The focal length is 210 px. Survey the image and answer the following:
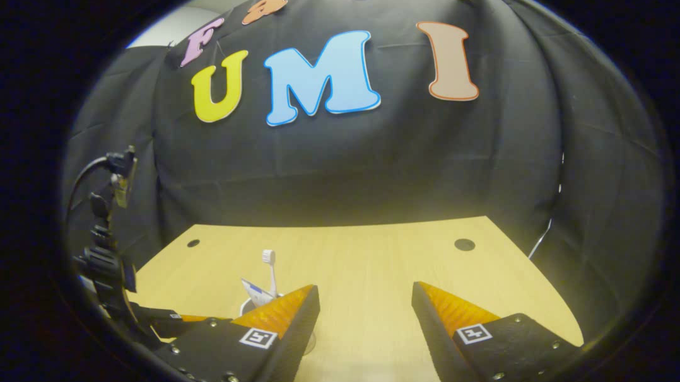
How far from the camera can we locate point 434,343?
68mm

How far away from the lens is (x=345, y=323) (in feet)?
0.901

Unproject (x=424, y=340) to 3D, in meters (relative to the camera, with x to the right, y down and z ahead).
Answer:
(0.120, 0.258, 0.208)

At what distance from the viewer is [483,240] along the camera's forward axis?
0.408 m

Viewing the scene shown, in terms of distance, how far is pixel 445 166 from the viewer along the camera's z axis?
48.8 centimetres

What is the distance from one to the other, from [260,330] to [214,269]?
19.91 inches

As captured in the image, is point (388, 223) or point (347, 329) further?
point (388, 223)

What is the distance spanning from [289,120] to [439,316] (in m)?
0.606

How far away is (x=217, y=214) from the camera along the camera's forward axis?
74.0 cm

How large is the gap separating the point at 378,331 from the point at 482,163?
0.522m

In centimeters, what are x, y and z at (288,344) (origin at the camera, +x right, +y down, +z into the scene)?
(-2.8, 8.2, 6.8)

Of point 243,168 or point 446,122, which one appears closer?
point 446,122

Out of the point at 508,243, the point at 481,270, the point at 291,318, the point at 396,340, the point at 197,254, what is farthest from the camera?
the point at 197,254

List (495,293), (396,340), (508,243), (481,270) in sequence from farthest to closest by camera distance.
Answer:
(508,243) → (481,270) → (495,293) → (396,340)

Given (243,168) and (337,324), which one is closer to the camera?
(337,324)

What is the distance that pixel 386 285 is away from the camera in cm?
34.9

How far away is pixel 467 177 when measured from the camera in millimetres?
481

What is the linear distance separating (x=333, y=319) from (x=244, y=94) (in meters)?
0.758

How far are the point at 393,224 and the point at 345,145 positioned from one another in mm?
292

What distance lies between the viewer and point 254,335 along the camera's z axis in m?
0.066

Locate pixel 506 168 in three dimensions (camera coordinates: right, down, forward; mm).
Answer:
(456, -79, 417)

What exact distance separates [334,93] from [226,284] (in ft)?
2.006

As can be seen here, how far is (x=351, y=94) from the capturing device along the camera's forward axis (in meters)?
0.469
